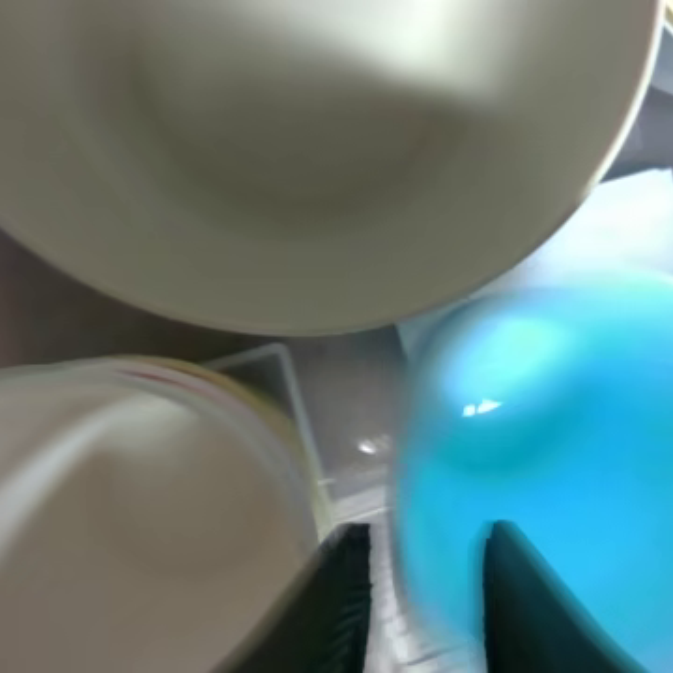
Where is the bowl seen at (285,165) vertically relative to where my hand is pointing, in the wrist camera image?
1.4 in up

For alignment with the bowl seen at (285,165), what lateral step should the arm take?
1.6 in to the left

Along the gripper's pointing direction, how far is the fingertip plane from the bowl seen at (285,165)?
4.9 in

